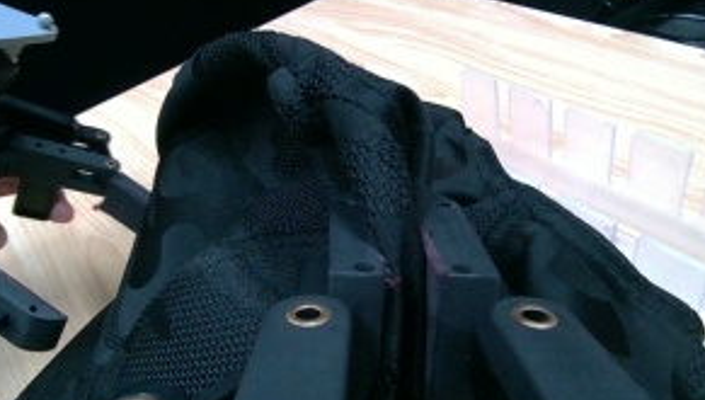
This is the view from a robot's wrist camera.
- How much extra distance from the camera does the spot at pixel column 18, row 231 have compared with the spot at pixel column 88, row 284? Reply in plain English.
- The gap is 5.3 centimeters.
- Report the depth value at the spot at pixel column 78, row 13. Reply in plain English.
- It's 101.4 centimeters away.
- Quick one: depth of the spot at pixel column 141, row 166? Reply in plain English.
- Roughly 43.4 centimeters.
- Which is nearer to us in this shot, the spot at pixel column 536, row 69 or the spot at pixel column 112, row 178? Reply in plain English.
- Pretty sure it's the spot at pixel column 112, row 178.
- How far do you reckon the spot at pixel column 88, row 284 is from the spot at pixel column 488, row 40? Reply in plain English.
- I'd say 40.0 centimeters.
- Estimate the camera's range to the spot at pixel column 488, row 40. Reply in plain English.
- I'd estimate 50.4 centimeters.
